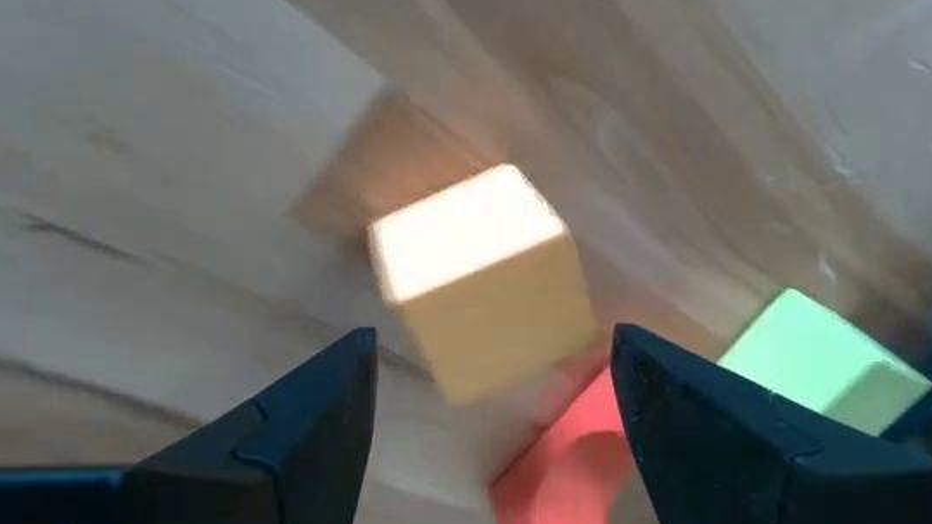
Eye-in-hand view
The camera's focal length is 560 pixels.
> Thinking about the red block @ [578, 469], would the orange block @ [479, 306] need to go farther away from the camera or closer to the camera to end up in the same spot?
farther
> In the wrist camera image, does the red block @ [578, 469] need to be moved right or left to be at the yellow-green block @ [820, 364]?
right
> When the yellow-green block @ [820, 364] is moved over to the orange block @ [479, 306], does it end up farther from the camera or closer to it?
closer
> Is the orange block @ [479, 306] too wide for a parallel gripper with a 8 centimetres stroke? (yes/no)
No
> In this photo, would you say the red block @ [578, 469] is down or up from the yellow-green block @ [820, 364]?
down
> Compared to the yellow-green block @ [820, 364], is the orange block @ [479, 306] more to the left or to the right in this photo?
left
